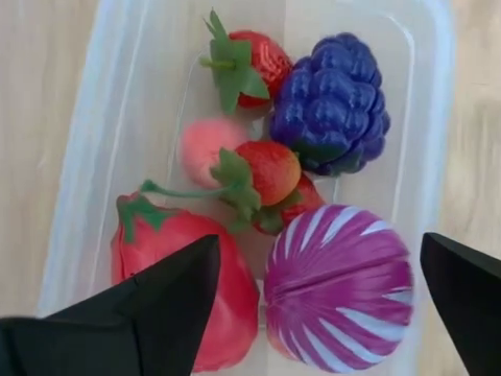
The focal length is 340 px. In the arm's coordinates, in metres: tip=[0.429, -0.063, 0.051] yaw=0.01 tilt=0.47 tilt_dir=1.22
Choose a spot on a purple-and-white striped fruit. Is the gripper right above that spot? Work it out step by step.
Purple-and-white striped fruit: pixel (338, 275)
Where the gripper would land: (320, 248)
Gap right in the image ≈ 0.002 m
Gap up in the image ≈ -0.007 m
Image right, in the arm's axes = (cos(yaw), sin(yaw)) = (cos(0.01), sin(0.01)) = (1.000, 0.010)
Image up, in the arm's axes = (-sin(yaw), cos(yaw)) = (-0.010, 1.000)
Move = gap right × image right + gap up × image up = 0.002 × (1.000, 0.010) + (-0.007) × (-0.010, 1.000) = (0.002, -0.007) m
New position = tip + move = (0.429, -0.063) + (0.002, -0.007) = (0.431, -0.070) m
Length of the move = √(0.002² + (-0.007)²) = 0.007 m
Lined up (within 0.02 m)? 0.007 < 0.02, so yes
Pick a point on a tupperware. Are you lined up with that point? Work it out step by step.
Tupperware: pixel (147, 92)
Where the gripper would land: (320, 248)
Gap right in the image ≈ -0.067 m
Gap up in the image ≈ 0.068 m
Image right, in the arm's axes = (cos(yaw), sin(yaw)) = (cos(0.01), sin(0.01)) = (1.000, 0.010)
Image up, in the arm's axes = (-sin(yaw), cos(yaw)) = (-0.010, 1.000)
Move = gap right × image right + gap up × image up = -0.067 × (1.000, 0.010) + 0.068 × (-0.010, 1.000) = (-0.068, 0.067) m
New position = tip + move = (0.429, -0.063) + (-0.068, 0.067) = (0.361, 0.004) m
Length of the move = √((-0.068)² + 0.067²) = 0.095 m
Lined up (within 0.02 m)? 0.095 ≥ 0.02, so no
